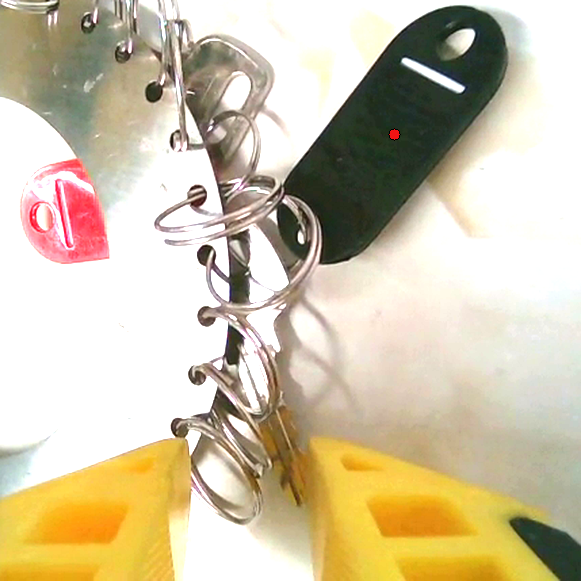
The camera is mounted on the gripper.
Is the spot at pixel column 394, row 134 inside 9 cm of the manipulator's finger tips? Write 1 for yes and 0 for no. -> 1
